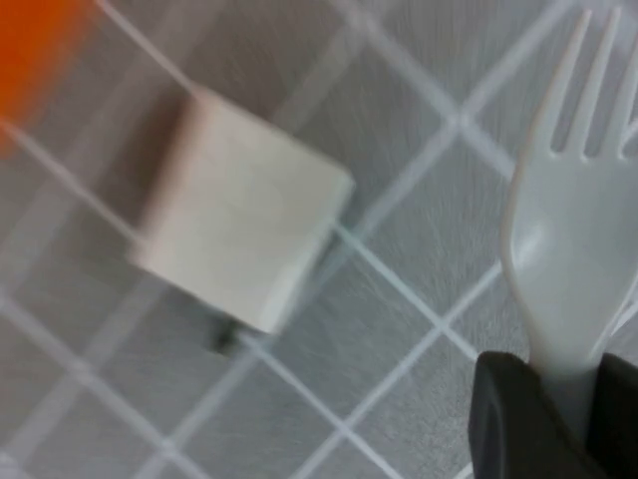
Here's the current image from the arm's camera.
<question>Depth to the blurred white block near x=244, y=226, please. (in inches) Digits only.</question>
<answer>7.8</answer>
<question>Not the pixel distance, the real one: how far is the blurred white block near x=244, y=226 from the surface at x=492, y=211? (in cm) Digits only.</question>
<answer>9.0</answer>
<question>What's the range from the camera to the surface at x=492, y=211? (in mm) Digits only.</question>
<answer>218</answer>
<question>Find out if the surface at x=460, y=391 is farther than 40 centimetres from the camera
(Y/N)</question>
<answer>N</answer>
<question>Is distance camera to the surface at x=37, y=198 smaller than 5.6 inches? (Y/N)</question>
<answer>N</answer>
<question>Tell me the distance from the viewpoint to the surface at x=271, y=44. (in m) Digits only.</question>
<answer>0.218</answer>
